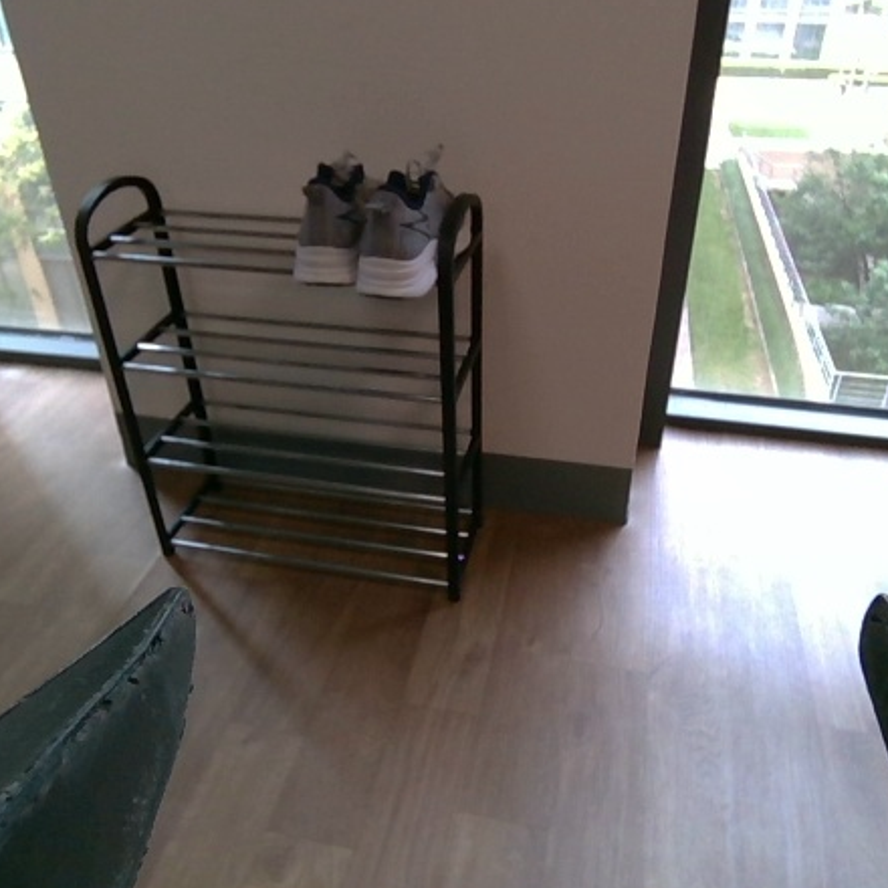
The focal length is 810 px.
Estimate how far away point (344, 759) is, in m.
0.959
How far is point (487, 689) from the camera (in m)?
1.039
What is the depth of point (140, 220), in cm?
111.1
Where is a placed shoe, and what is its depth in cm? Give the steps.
Pixel: (334, 192)
Edges: (323, 283), (339, 161)
Size in the image = sqrt((339 - 323)^2 + (283 - 161)^2) = 123 px
Actual size ≈ 14.4 cm
Depth = focal length * actual size / size in the image = 810 * 14.4 / 123 = 94.8 cm
